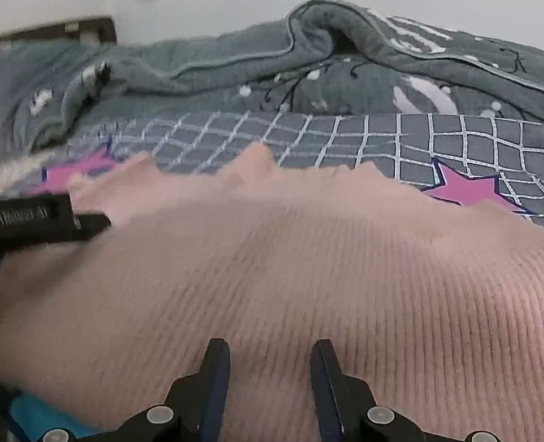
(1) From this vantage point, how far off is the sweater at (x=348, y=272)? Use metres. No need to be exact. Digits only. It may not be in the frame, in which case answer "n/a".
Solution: 0.15
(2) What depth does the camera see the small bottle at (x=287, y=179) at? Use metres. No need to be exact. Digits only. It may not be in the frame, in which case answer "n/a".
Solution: n/a
